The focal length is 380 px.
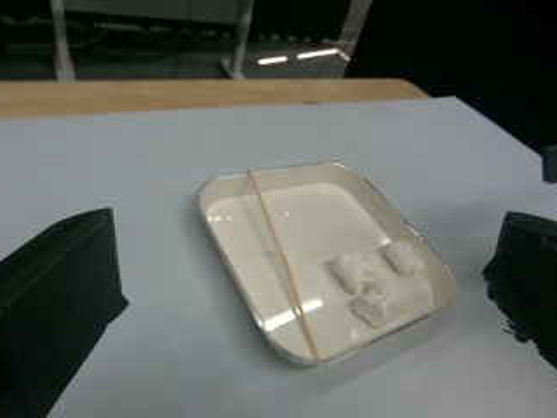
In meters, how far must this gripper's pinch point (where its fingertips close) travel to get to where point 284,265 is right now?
0.146

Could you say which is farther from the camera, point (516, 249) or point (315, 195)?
point (315, 195)

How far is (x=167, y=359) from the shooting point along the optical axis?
0.635 ft

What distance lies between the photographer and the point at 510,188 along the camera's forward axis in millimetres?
416

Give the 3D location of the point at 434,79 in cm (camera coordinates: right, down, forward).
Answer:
(41.4, -34.5, 101.4)

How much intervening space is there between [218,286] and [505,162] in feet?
1.306

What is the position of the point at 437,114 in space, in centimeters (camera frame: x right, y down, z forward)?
(21.5, -12.8, 51.6)

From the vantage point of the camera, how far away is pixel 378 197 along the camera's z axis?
314 millimetres

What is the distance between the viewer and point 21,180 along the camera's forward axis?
0.835ft

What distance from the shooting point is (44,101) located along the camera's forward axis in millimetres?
353

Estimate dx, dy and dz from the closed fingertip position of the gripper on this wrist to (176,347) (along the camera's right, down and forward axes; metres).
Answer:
(-0.061, 0.066, 0.085)

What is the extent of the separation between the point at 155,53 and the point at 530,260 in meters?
1.963

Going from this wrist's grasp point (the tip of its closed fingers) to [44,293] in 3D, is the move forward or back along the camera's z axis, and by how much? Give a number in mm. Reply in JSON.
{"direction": "back", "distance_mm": 53}

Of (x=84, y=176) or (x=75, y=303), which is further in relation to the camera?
(x=84, y=176)

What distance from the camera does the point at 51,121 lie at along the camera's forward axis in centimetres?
30.7

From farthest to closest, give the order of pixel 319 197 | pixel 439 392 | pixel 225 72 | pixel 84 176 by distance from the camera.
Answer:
1. pixel 225 72
2. pixel 319 197
3. pixel 84 176
4. pixel 439 392

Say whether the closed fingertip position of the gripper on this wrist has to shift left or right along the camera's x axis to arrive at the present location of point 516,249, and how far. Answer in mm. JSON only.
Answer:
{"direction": "right", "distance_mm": 44}

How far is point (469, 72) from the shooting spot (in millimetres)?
925

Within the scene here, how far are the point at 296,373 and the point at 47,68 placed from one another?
1786 mm

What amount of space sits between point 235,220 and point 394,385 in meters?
0.146

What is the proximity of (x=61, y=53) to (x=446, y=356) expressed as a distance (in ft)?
5.490

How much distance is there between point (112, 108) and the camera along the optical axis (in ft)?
1.224

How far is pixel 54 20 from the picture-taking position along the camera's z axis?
4.444 feet

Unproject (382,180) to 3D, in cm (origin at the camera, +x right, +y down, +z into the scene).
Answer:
(9.9, -2.7, 36.6)

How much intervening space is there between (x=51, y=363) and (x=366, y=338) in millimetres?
193

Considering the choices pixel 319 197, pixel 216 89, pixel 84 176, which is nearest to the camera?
pixel 84 176
